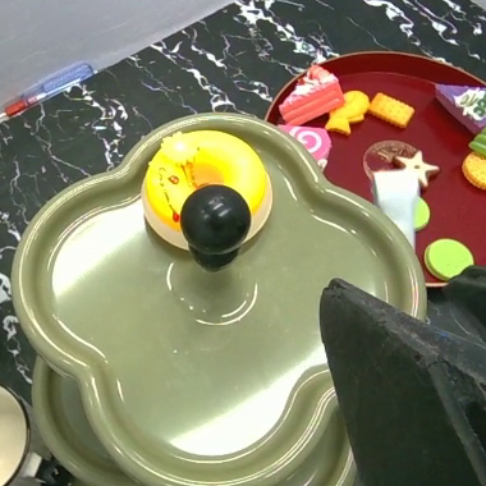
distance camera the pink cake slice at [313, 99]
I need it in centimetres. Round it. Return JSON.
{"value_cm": 61}

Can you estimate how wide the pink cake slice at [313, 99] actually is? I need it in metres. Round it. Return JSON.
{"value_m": 0.05}

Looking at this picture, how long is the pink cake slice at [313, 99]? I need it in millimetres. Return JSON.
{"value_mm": 70}

